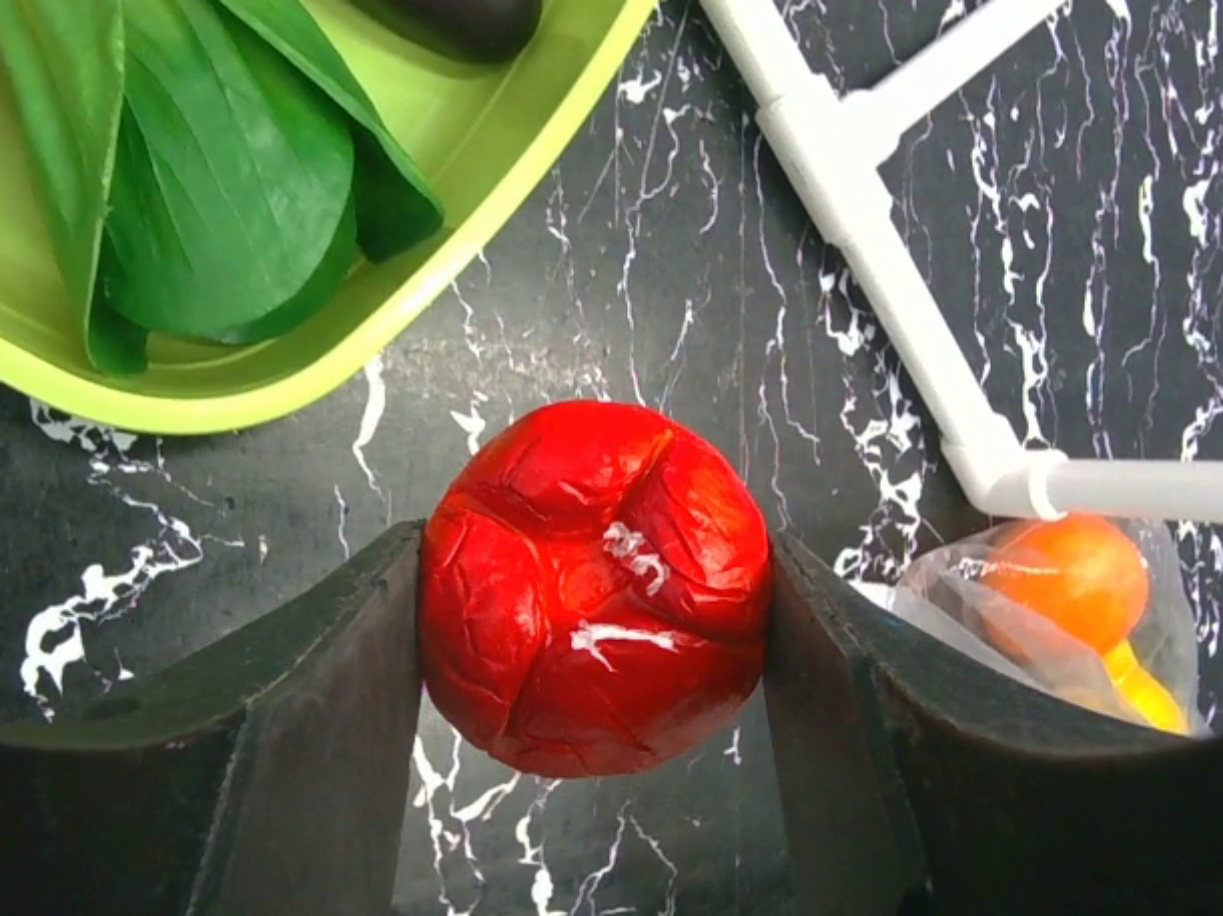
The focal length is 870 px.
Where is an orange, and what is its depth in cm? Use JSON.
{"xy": [1069, 570], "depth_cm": 40.8}
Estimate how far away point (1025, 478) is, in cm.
40.4
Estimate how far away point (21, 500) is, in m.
0.262
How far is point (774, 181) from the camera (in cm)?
39.2
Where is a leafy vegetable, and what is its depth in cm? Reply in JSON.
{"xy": [225, 173], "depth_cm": 21.7}
